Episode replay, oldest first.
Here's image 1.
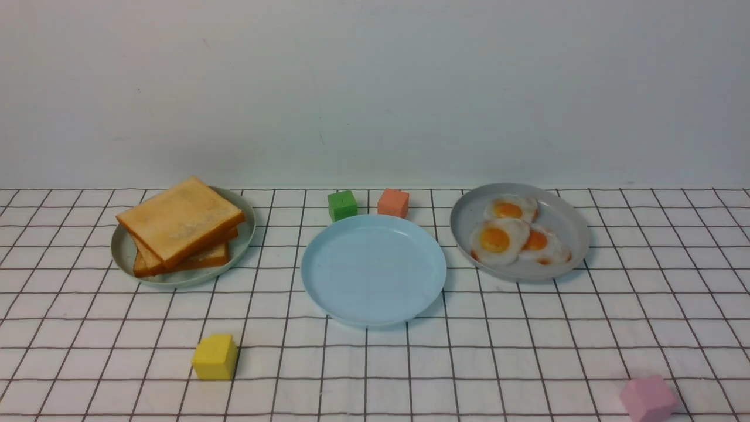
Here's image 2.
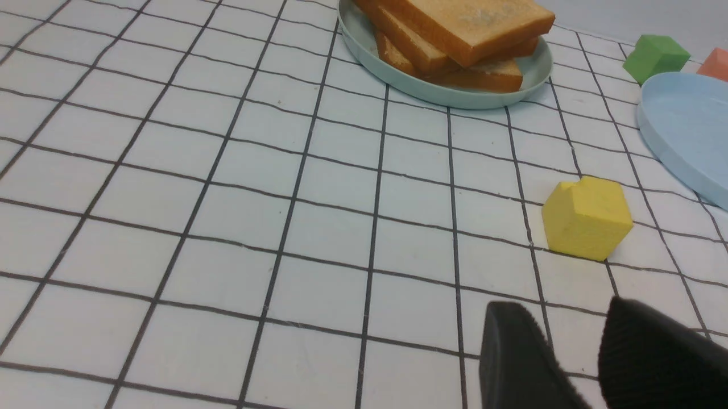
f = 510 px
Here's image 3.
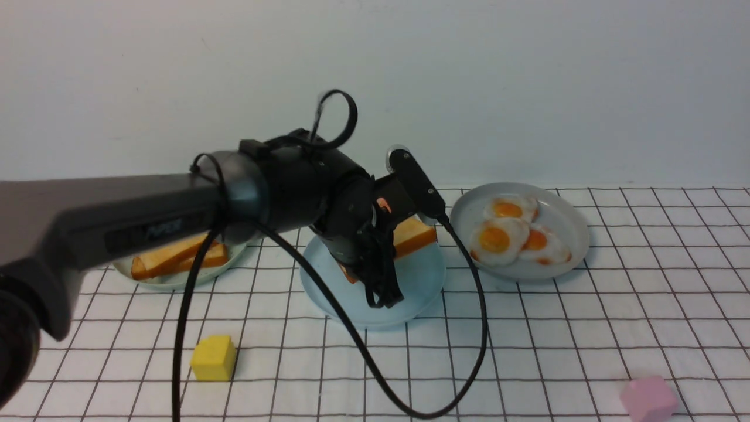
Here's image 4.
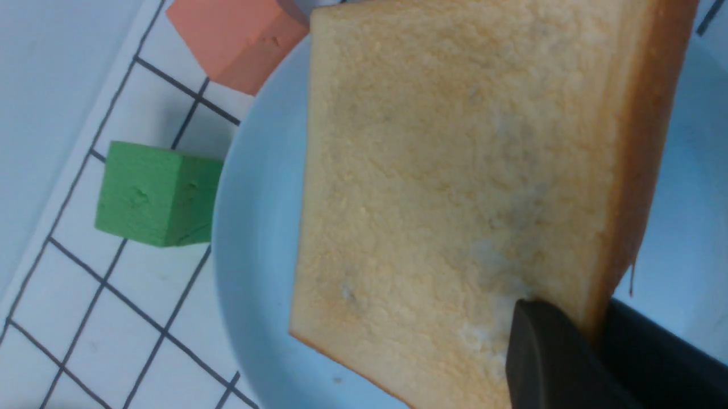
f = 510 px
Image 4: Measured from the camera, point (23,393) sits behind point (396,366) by 14.3 cm.
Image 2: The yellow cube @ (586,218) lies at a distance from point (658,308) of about 6.9 cm.
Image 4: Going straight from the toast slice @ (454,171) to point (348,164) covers 3.0 cm.
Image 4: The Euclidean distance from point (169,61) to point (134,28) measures 2.6 cm.
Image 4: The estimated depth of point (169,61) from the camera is 24.3 cm.
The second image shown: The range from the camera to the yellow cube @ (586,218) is 28.8 cm.
